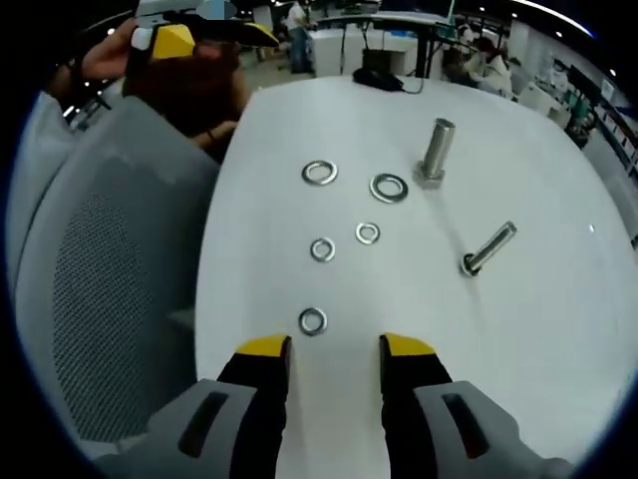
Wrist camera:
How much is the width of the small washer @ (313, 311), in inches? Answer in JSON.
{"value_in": 0.7}

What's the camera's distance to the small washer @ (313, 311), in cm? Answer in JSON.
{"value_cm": 13.8}

